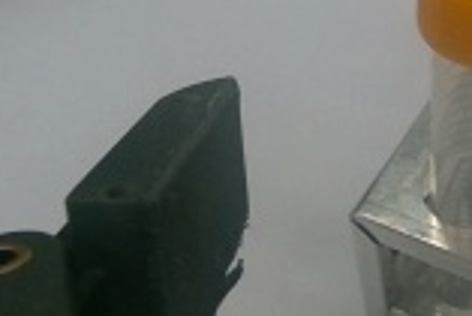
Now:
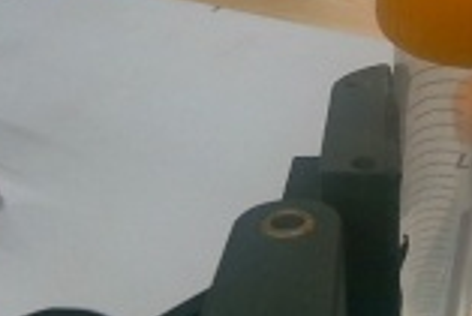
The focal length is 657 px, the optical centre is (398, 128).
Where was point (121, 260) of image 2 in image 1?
[58, 117]
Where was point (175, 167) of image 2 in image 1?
[125, 12]
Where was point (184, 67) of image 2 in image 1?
out of view
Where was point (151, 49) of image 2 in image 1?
out of view
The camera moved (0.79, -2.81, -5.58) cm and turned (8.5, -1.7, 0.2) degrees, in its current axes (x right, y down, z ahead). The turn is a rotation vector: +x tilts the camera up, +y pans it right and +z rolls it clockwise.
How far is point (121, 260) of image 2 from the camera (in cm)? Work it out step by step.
In image 1: (58, 117)
Lens distortion: small
Without the rotation = (58, 117) rotated by (-8.5, 1.7, -0.2) degrees = (80, 216)
Disparity in y = 216 - 260 = -44 px
Pixels from centre = 216 - 128 = 88 px
Depth = (focal length × move down - pixels from centre × move ahead) / disparity = (657 × (-2.81) - 88 × (-5.58)) / (-44) = (-1846.17 - (-491.04)) / (-44) = -1355.13 / (-44) = 30.8 cm
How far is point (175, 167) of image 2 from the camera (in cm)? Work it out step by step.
In image 1: (125, 12)
Lens distortion: small
Without the rotation = (125, 12) rotated by (-8.5, 1.7, -0.2) degrees = (151, 112)
Disparity in y = 112 - 167 = -55 px
Pixels from centre = 112 - 128 = -16 px
Depth = (focal length × move down - pixels from centre × move ahead) / disparity = (657 × (-2.81) - (-16) × (-5.58)) / (-55) = (-1846.17 - 89.28) / (-55) = -1935.45 / (-55) = 35.2 cm
